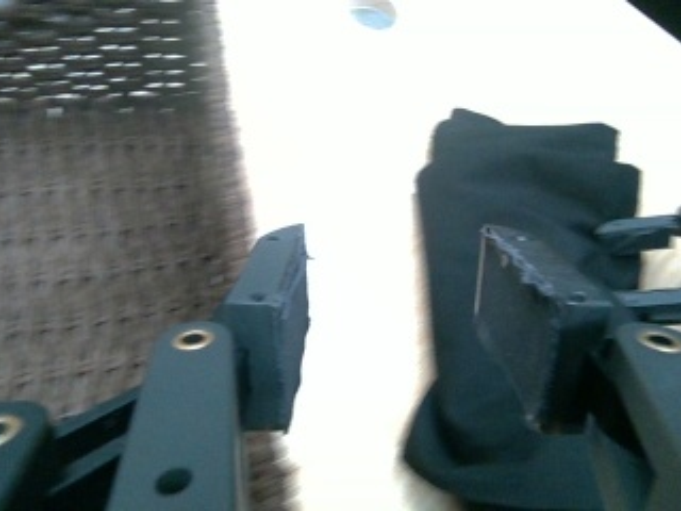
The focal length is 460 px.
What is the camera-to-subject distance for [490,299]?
0.327ft

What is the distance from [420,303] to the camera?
0.272 m

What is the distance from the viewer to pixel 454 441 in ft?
0.727

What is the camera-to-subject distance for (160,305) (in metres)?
0.248

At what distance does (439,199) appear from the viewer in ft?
0.919

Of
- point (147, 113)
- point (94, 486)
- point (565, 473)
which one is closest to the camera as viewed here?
point (94, 486)

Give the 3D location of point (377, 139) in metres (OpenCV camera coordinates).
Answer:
(0.026, -0.081, 0.323)

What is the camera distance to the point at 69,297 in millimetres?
242

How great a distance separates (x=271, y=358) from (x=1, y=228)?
24.7 centimetres

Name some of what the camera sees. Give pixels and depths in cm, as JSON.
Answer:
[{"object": "dark wicker basket", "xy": [58, 213], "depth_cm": 26.1}, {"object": "black cloth", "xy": [524, 179], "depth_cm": 27.8}]

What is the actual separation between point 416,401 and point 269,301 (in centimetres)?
19.2

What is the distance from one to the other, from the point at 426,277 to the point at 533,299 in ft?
0.648

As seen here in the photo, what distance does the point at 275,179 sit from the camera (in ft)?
0.965

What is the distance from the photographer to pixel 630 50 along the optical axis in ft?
1.383

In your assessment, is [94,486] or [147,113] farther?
[147,113]

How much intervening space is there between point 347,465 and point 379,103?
24.4 cm

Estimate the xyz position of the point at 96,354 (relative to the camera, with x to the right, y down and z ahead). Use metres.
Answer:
(-0.121, 0.049, 0.232)
